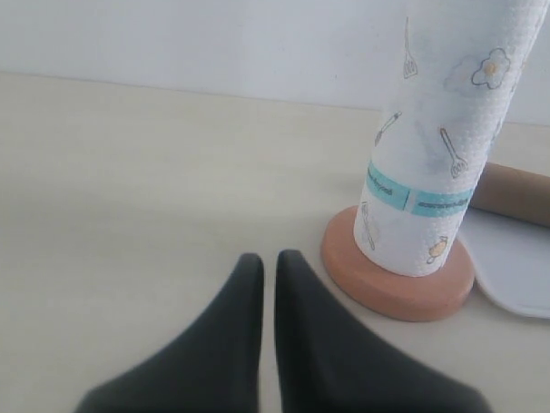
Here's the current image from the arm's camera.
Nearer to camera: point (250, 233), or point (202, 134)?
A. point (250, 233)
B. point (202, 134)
A

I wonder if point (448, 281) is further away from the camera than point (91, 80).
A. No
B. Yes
A

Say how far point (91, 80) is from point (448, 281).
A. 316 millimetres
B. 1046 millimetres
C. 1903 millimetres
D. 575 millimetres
D

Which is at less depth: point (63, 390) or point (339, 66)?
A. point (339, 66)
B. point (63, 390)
B

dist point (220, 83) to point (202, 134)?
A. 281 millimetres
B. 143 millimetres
B

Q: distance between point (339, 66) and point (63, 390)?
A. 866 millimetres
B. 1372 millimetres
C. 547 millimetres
C

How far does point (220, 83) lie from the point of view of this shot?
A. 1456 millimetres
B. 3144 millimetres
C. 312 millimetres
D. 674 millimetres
D

